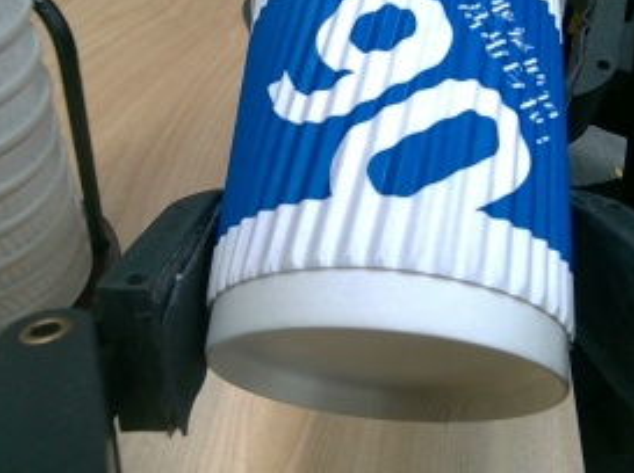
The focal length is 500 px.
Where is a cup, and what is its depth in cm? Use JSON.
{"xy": [388, 295], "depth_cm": 5.8}
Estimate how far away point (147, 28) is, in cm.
40.1
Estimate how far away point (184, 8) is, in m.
0.438
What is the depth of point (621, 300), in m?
0.076
